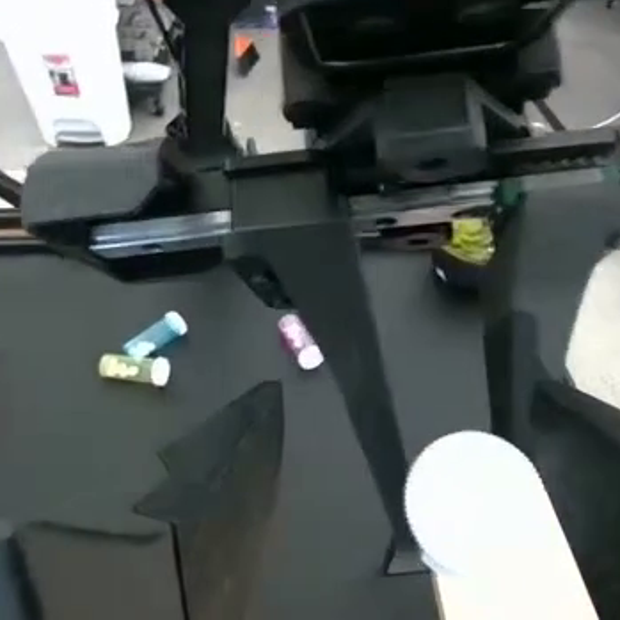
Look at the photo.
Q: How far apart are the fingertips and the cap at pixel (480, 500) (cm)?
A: 2.3
